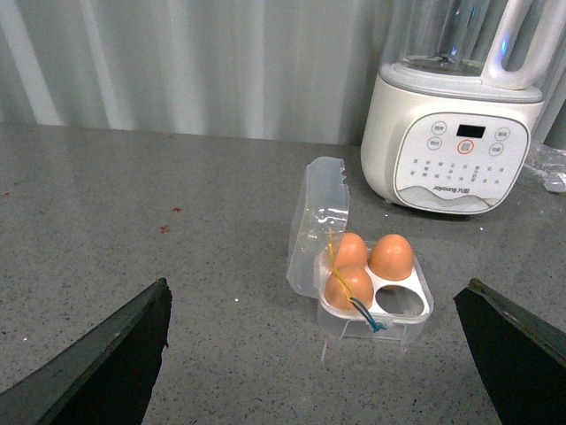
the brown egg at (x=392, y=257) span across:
3.8 centimeters.
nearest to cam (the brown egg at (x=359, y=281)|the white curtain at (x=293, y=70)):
The brown egg.
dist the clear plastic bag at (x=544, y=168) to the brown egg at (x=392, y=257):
47.7 centimeters.
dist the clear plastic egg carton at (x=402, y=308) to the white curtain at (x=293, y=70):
49.2 centimeters.
